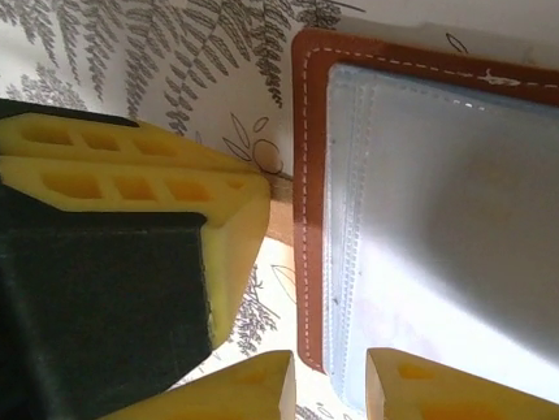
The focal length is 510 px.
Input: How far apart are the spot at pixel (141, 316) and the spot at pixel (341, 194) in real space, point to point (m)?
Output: 0.050
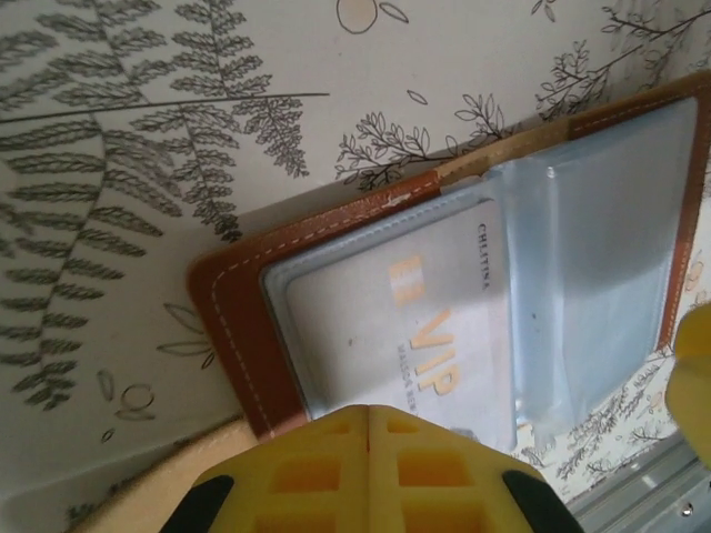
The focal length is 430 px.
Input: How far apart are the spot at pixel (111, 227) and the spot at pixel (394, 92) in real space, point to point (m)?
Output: 0.061
